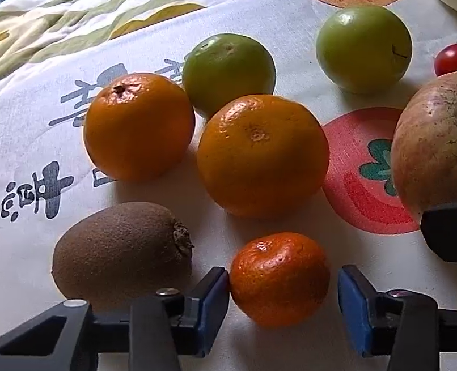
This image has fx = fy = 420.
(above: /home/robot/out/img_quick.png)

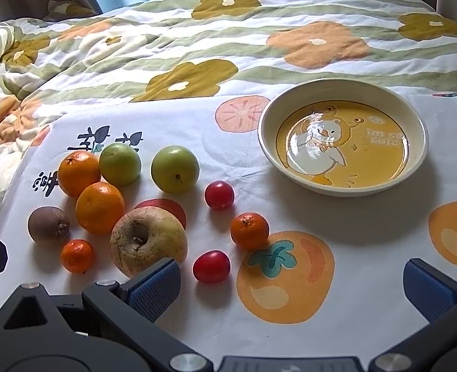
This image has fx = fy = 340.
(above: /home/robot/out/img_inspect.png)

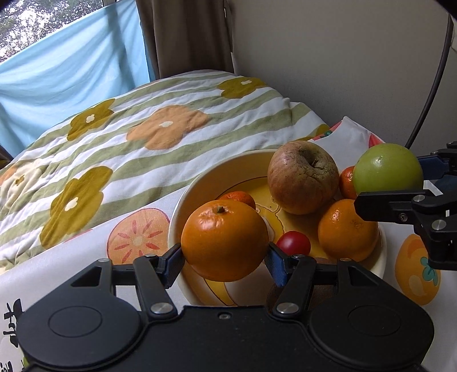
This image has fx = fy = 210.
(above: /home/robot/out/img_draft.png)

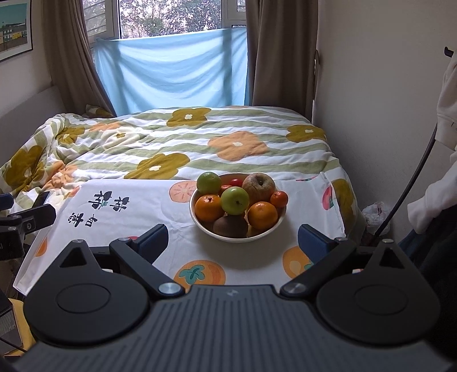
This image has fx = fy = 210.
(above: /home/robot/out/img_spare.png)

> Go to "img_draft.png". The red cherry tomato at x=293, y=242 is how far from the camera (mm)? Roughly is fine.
164 mm.
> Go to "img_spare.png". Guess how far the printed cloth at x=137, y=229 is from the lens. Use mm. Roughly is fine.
413 mm.
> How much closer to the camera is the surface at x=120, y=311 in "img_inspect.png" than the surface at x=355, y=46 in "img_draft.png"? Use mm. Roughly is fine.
411 mm.
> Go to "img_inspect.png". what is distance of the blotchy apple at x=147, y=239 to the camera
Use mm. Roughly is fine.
299 mm.
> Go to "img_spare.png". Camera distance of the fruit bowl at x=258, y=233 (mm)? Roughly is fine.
390 mm.
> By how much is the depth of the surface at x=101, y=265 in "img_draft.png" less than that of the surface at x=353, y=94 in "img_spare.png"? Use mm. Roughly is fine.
855 mm.
